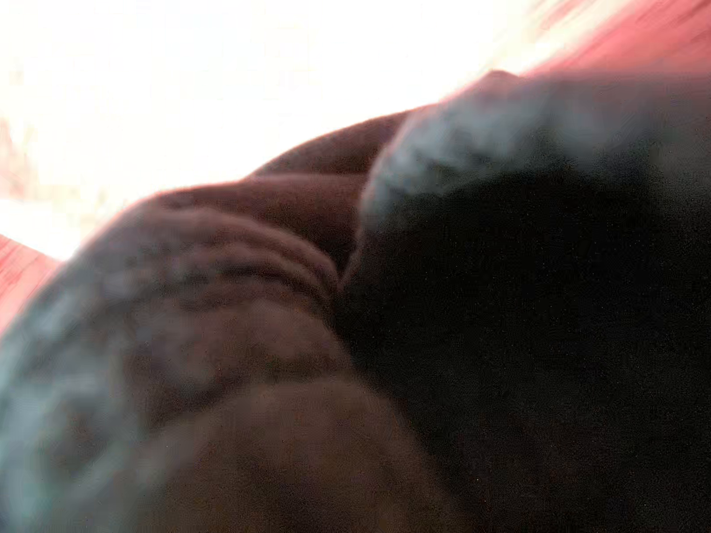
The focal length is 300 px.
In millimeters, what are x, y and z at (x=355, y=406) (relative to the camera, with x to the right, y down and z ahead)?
(0, 27, 63)

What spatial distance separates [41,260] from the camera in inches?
27.35

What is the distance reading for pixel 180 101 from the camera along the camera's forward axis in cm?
34.1

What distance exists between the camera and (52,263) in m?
0.71

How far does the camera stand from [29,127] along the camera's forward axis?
41.6 cm

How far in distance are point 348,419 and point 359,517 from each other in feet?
0.05

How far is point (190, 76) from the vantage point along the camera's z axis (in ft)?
1.02

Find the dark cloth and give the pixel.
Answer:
[571,323]

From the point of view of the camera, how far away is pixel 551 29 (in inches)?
9.06

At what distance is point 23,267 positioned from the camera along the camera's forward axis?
0.67 m

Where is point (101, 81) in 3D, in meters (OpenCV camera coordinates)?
(-0.306, -0.209, 0.343)

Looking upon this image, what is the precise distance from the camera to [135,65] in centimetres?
32.0
